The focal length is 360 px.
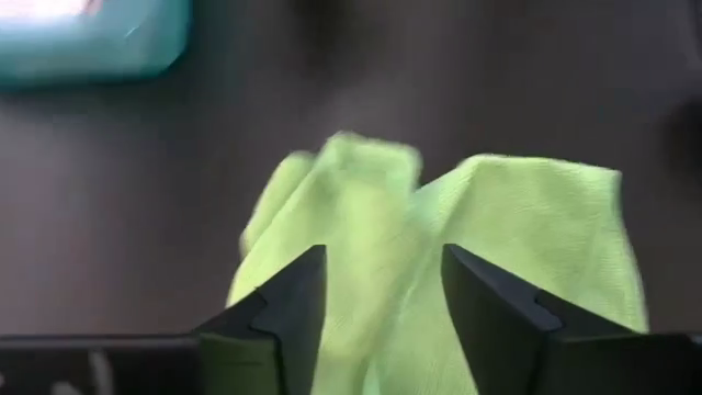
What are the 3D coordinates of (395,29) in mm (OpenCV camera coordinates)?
(28, -116, 238)

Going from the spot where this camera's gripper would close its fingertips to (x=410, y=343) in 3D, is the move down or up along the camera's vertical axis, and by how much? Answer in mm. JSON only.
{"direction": "down", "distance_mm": 63}

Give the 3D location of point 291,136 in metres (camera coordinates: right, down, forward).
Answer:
(-0.042, -0.043, 0.240)

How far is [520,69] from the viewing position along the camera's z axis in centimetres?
21.7

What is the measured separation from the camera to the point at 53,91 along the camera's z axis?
0.289 metres

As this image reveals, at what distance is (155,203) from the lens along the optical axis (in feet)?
0.825

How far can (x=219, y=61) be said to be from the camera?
26.1cm

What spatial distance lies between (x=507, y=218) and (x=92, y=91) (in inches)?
12.69

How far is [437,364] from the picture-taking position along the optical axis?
19.6 cm

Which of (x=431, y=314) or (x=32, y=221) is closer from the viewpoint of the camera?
(x=431, y=314)

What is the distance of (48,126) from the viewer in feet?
0.929

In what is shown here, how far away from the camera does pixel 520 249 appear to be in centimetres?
20.3

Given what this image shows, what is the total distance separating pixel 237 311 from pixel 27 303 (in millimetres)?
297

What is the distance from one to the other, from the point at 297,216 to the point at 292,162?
0.113ft

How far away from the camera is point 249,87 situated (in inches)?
9.95

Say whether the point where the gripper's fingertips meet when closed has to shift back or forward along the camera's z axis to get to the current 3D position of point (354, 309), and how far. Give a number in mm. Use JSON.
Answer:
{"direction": "forward", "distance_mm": 98}

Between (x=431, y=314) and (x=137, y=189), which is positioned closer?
(x=431, y=314)

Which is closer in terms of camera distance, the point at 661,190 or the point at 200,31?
the point at 661,190

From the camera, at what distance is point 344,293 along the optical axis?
0.210 meters

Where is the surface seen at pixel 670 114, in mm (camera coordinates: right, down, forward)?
(177, -48, 196)

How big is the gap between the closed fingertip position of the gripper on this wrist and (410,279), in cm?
10.5

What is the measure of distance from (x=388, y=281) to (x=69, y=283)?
0.760 ft

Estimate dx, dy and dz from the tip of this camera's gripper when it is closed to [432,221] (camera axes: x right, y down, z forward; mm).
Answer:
(36, -7, 100)

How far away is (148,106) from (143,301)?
0.143 m

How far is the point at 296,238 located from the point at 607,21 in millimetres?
230
